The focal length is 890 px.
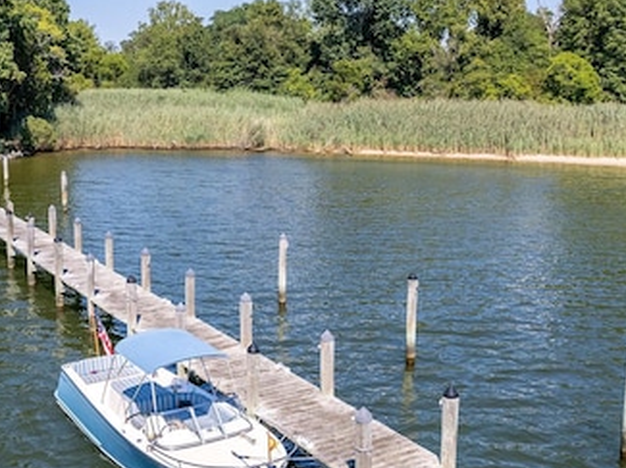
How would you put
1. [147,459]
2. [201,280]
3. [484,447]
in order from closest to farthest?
1. [147,459]
2. [484,447]
3. [201,280]

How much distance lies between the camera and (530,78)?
82.3 meters

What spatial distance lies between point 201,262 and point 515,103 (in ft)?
141

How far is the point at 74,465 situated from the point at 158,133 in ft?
185

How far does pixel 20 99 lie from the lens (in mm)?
67413

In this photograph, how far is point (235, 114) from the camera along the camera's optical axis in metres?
71.9

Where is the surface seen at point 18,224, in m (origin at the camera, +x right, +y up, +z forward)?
(-10.82, 0.35, 31.61)

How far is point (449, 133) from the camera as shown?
213 ft

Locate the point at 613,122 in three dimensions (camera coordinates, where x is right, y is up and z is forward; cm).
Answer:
(2007, 756, 6276)

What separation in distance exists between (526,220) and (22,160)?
37.3 metres

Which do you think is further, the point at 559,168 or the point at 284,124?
the point at 284,124

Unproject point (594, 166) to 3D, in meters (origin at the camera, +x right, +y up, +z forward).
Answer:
(17.84, 4.34, 59.49)

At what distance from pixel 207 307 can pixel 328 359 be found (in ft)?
30.5

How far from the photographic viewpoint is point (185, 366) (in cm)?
1836

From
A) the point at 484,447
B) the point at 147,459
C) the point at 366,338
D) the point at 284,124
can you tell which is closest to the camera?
the point at 147,459

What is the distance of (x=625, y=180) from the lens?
52.9m

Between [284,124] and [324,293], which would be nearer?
[324,293]

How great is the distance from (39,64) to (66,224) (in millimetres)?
33380

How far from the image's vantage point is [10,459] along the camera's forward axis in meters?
16.1

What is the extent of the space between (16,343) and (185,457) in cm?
973

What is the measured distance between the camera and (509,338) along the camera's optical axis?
2361 centimetres

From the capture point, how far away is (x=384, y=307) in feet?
85.4

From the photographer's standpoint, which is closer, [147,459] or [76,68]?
[147,459]
